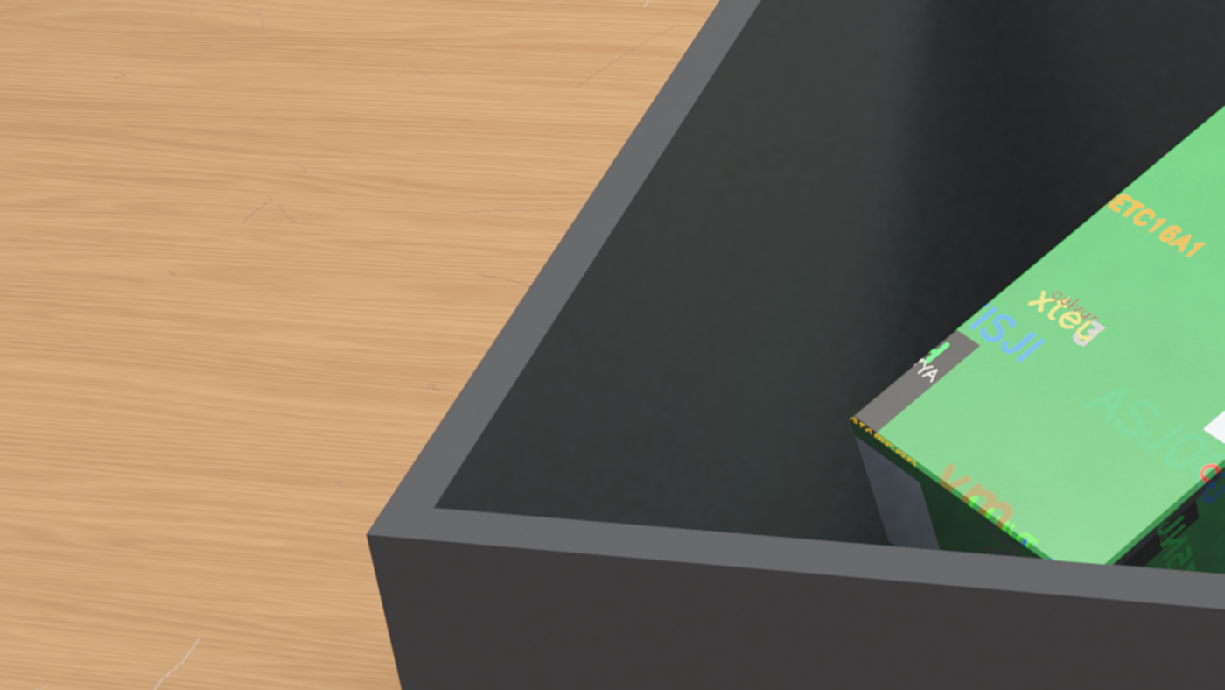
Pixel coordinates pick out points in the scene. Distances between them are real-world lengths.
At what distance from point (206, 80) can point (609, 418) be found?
595mm

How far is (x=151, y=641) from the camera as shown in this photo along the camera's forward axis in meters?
1.04

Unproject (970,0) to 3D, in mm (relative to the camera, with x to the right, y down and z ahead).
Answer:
(94, -90, 981)

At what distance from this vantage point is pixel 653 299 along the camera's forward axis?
2.544ft

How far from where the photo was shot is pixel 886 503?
80.0cm

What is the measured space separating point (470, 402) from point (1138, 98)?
0.35 meters

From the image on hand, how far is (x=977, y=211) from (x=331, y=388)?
234 millimetres

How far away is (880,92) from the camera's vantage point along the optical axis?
913 millimetres

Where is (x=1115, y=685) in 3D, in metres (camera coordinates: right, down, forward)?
(0.085, 0.057, 0.634)

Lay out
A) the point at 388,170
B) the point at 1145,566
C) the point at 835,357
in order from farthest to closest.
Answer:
the point at 388,170 → the point at 835,357 → the point at 1145,566

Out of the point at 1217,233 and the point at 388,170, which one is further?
the point at 388,170

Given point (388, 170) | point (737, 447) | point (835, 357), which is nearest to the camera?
point (737, 447)

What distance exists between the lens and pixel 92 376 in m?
1.16

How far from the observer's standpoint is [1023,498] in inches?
29.82

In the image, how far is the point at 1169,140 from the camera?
1.01 metres

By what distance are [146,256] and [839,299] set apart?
1.280 feet

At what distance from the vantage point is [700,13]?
130.9cm

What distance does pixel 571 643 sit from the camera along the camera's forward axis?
0.67 metres

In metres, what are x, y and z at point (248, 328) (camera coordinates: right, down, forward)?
(-0.114, -0.005, 1.174)

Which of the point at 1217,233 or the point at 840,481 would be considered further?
the point at 840,481

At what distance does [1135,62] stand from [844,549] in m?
0.38

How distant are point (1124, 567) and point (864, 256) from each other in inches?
11.23
